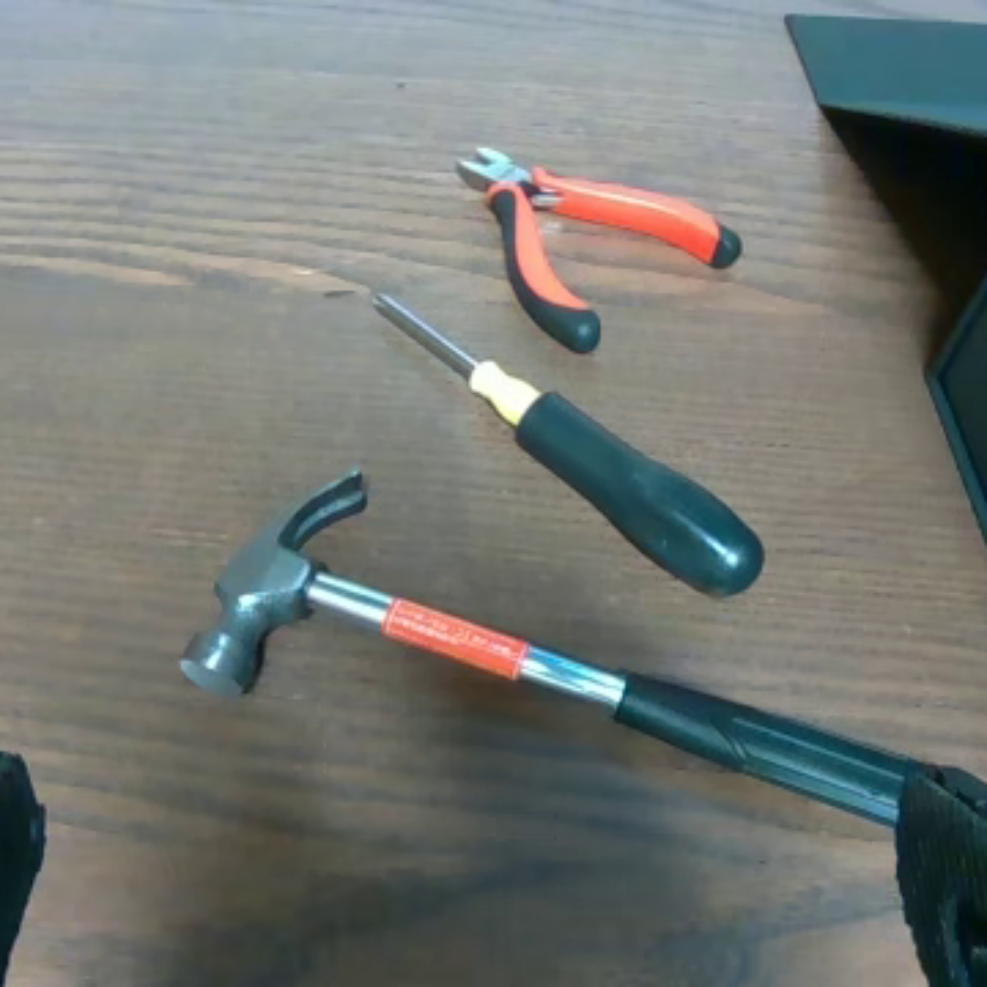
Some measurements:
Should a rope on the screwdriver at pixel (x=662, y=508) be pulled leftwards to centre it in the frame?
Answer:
Yes
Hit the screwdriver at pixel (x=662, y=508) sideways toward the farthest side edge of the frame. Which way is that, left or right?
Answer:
Left
